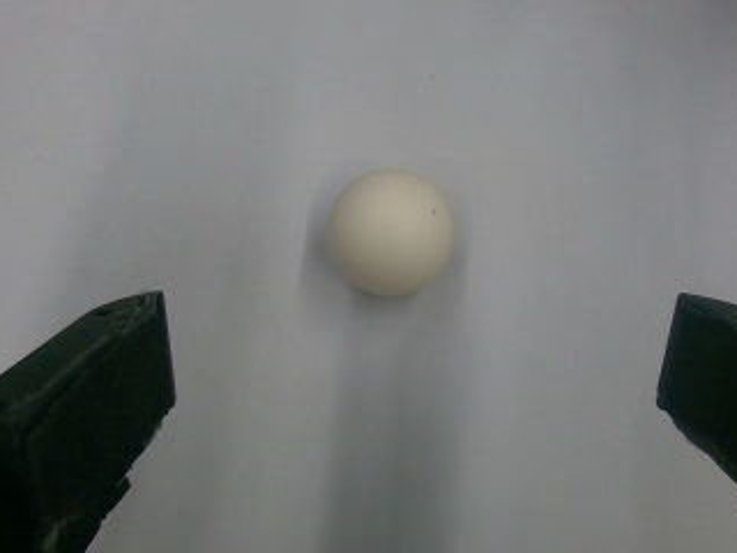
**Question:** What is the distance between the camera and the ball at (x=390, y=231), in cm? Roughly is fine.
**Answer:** 14

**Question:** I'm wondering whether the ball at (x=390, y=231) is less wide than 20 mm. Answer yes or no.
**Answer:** no

